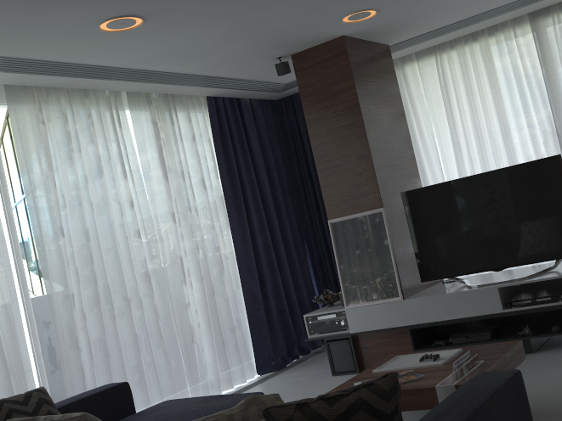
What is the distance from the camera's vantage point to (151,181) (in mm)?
6093

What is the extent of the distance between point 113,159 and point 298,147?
7.68 feet

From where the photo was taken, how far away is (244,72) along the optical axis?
620 cm

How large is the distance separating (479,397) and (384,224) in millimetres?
3236

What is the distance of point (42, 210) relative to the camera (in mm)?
5253

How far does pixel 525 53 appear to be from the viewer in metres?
6.38

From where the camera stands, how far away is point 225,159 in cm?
693

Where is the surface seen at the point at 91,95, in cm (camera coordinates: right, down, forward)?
(-144, -88, 579)

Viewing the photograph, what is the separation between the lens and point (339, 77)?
18.7ft

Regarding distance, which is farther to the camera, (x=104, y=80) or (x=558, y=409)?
(x=104, y=80)

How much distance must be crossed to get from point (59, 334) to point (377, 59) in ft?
10.5

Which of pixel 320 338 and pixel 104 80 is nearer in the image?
pixel 104 80

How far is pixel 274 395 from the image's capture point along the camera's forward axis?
8.40 feet

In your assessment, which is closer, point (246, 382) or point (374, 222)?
point (374, 222)

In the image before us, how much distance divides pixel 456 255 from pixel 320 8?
2050 mm

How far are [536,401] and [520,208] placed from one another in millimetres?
1626

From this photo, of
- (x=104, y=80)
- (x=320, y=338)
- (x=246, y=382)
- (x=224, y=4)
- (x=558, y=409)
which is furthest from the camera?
(x=246, y=382)

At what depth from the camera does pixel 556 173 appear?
16.4 feet

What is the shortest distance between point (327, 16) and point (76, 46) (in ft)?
5.43

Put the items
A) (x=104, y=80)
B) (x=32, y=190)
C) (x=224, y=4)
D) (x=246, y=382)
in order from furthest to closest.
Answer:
(x=246, y=382)
(x=104, y=80)
(x=32, y=190)
(x=224, y=4)

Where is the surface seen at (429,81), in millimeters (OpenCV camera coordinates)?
(1381, -1196, 6874)

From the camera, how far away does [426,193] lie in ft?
18.2

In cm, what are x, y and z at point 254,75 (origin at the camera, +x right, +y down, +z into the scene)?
(-22, -115, 640)
